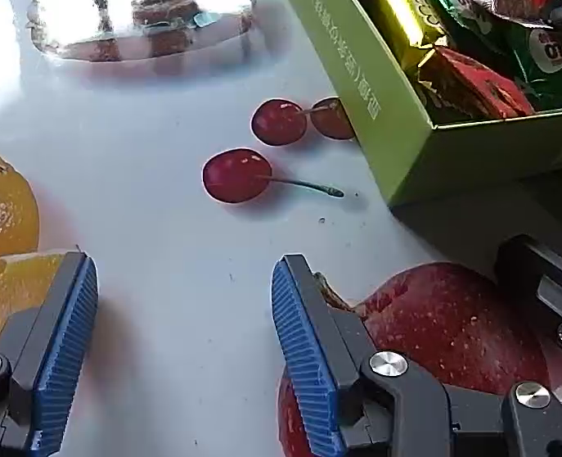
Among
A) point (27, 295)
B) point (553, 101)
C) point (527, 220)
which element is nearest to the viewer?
point (27, 295)

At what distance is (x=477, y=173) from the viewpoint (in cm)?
14.9

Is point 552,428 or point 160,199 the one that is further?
point 160,199

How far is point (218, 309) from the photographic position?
0.129 m

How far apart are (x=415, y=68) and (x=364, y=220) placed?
5.5 cm

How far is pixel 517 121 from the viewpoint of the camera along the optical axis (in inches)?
5.04

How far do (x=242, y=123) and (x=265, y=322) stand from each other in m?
0.065

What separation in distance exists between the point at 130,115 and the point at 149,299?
6.2 cm

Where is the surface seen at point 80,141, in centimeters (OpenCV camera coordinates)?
(-6.1, -2.6, 14.4)

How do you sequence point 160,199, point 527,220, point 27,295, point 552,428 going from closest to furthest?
point 552,428 → point 27,295 → point 160,199 → point 527,220

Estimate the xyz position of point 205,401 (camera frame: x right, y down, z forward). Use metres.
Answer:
(-0.017, 0.043, 0.117)

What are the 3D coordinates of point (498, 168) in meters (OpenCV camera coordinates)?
(0.071, -0.016, 0.152)

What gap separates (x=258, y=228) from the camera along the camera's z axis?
14.2 cm

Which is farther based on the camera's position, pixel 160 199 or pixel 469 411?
pixel 160 199

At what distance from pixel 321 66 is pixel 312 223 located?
0.217 feet

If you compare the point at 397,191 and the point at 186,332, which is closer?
the point at 186,332

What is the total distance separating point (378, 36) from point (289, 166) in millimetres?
48

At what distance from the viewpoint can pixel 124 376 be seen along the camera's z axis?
0.379ft

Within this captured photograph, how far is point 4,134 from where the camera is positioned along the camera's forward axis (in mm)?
139

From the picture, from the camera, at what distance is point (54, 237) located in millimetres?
128

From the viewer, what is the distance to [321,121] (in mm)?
165

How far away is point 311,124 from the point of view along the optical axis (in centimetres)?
16.3

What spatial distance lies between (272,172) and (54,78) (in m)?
0.082
